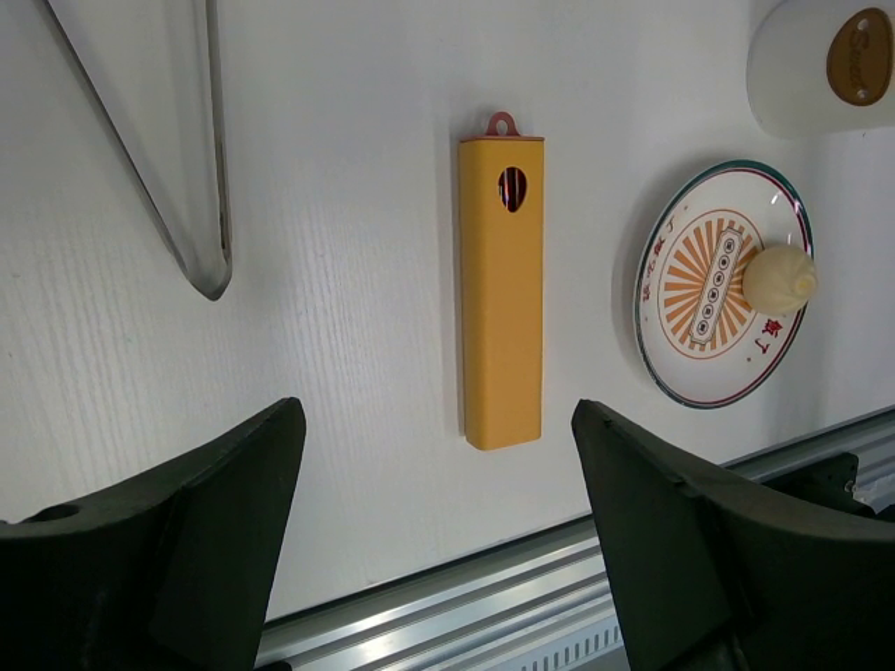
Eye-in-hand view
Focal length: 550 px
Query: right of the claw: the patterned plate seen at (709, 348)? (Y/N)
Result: Y.
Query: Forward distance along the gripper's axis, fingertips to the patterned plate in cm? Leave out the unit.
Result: 21.5
